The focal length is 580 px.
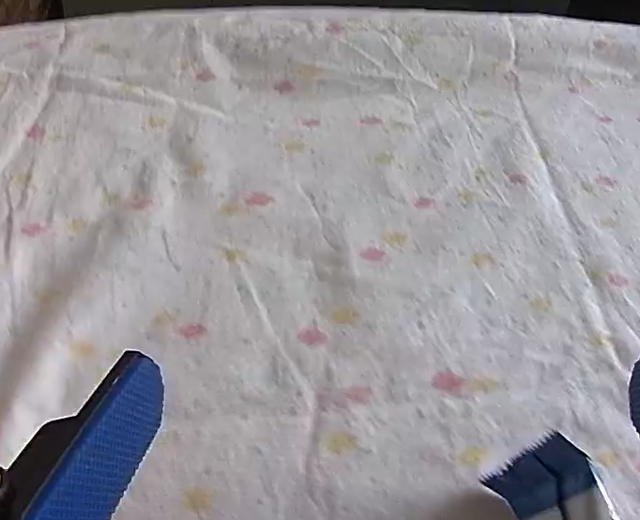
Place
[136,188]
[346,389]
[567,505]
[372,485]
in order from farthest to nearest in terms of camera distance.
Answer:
[136,188] → [346,389] → [372,485] → [567,505]

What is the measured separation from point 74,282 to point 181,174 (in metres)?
0.07

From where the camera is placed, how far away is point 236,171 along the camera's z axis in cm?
25.2

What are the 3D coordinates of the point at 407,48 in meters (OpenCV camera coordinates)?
(0.046, -0.114, 0.296)

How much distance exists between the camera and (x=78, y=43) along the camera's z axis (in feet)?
0.92

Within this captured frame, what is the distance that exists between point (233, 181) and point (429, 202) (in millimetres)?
85

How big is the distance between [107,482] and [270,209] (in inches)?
6.32

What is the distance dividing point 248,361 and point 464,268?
0.09 m

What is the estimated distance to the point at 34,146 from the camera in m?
0.25

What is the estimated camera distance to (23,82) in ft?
0.87

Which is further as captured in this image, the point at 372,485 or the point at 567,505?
the point at 372,485

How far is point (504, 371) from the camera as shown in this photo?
19.3 centimetres

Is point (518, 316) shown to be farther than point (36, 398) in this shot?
Yes

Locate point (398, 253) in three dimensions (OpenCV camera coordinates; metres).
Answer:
(0.031, -0.002, 0.226)

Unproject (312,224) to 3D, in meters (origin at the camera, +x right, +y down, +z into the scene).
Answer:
(-0.003, -0.014, 0.234)

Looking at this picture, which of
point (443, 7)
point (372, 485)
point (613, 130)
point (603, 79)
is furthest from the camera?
point (443, 7)

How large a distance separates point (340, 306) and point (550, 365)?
0.260 ft

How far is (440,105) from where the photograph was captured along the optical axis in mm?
293

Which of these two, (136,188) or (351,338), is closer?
(351,338)

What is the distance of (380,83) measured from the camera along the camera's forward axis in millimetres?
293

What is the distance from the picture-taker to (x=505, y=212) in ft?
0.80

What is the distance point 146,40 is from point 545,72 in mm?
228

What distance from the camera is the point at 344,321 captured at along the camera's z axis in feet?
0.67
